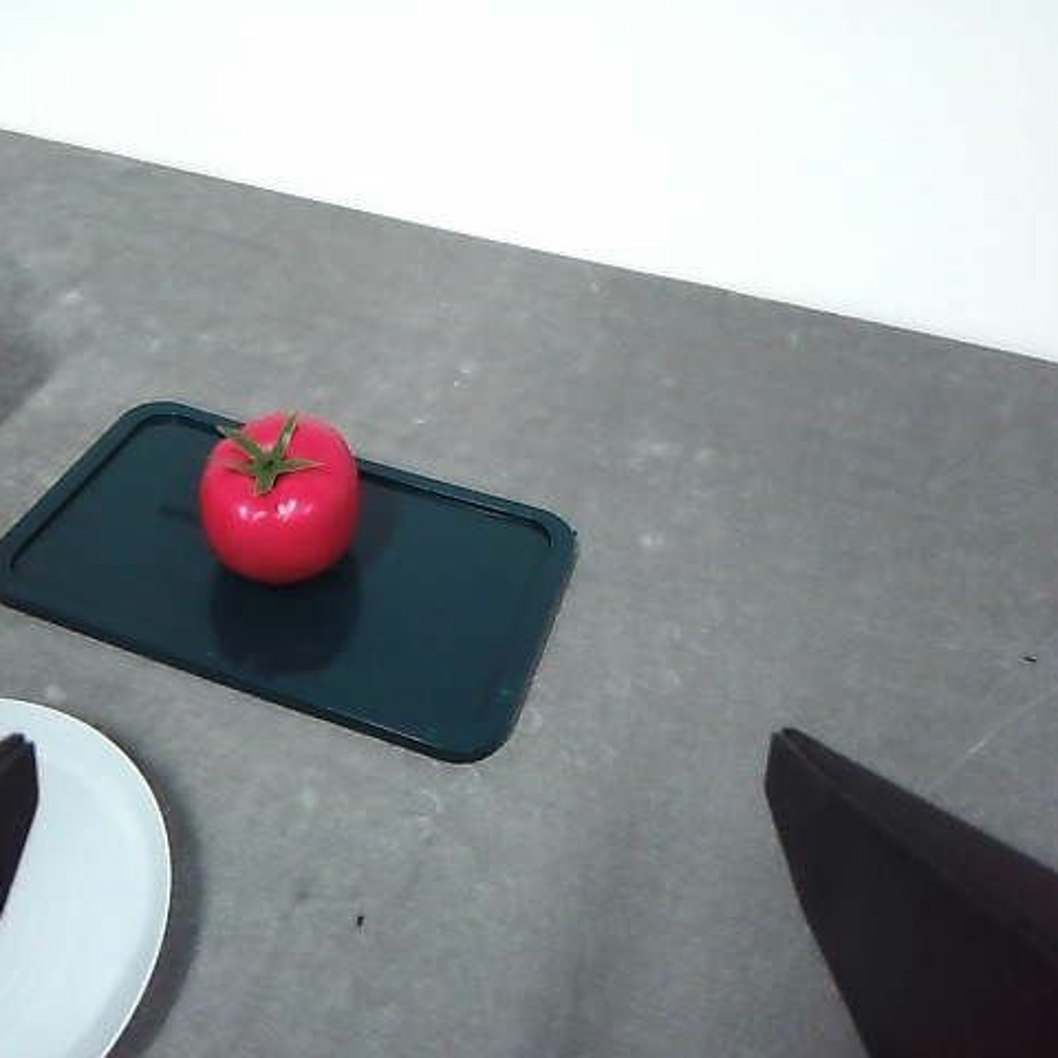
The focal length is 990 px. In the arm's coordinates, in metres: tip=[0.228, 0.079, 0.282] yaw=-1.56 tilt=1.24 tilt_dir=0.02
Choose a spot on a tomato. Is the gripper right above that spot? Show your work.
Tomato: pixel (278, 497)
Where the gripper would land: below the image
Gap right in the image ≈ -0.058 m
Gap up in the image ≈ 0.281 m
Image right, in the arm's axes = (cos(yaw), sin(yaw)) = (cos(-1.56), sin(-1.56)) = (0.011, -1.000)
Image up, in the arm's axes = (-sin(yaw), cos(yaw)) = (1.000, 0.011)
Move = gap right × image right + gap up × image up = -0.058 × (0.011, -1.000) + 0.281 × (1.000, 0.011) = (0.280, 0.061) m
Goal = tip + move = (0.228, 0.079) + (0.280, 0.061) = (0.508, 0.140) m
Distance to move = √(0.280² + 0.061²) = 0.287 m
Lined up (within 0.02 m)? 0.287 ≥ 0.02, so no
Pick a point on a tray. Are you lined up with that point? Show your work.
Tray: pixel (428, 629)
Where the gripper would land: below the image
Gap right in the image ≈ 0.012 m
Gap up in the image ≈ 0.258 m
Image right, in the arm's axes = (cos(yaw), sin(yaw)) = (cos(-1.56), sin(-1.56)) = (0.011, -1.000)
Image up, in the arm's axes = (-sin(yaw), cos(yaw)) = (1.000, 0.011)
Move = gap right × image right + gap up × image up = 0.012 × (0.011, -1.000) + 0.258 × (1.000, 0.011) = (0.258, -0.009) m
Goal = tip + move = (0.228, 0.079) + (0.258, -0.009) = (0.486, 0.070) m
Distance to move = √(0.258² + (-0.009)²) = 0.258 m
Lined up (within 0.02 m)? 0.258 ≥ 0.02, so no
